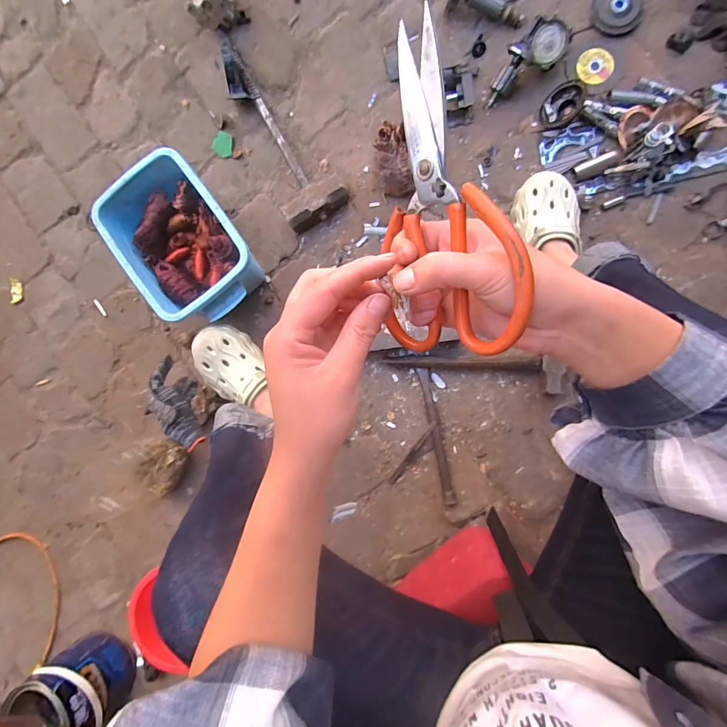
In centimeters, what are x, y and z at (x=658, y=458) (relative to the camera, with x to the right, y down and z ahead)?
(18.6, 6.0, 24.9)

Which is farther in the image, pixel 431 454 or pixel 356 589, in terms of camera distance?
pixel 431 454

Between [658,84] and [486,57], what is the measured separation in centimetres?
29.2

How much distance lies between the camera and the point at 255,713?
0.756ft

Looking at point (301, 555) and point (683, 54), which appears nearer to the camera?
point (301, 555)

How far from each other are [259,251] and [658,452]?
2.402ft

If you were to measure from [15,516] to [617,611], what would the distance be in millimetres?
1139

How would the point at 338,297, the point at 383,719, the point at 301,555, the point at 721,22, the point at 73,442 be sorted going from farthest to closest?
the point at 73,442
the point at 721,22
the point at 383,719
the point at 301,555
the point at 338,297

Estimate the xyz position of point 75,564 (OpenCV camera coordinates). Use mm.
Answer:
(-634, 444, 859)

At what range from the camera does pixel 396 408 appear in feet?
2.538

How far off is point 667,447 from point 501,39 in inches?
31.34

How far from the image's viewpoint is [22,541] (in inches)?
34.77

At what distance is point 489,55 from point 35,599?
4.871 feet

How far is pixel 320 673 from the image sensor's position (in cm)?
27.9

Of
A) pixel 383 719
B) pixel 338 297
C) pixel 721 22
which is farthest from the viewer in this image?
pixel 721 22

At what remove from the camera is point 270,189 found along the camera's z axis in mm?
797

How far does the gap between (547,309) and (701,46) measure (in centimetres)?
82.2

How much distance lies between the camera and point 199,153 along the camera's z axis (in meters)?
0.810

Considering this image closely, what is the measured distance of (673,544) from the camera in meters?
0.302

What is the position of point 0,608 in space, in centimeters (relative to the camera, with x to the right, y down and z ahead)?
(-82.4, 55.6, 88.3)

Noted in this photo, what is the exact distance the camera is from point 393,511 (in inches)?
30.96

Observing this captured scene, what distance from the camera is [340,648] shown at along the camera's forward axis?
353 mm

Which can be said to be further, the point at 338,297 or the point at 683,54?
the point at 683,54
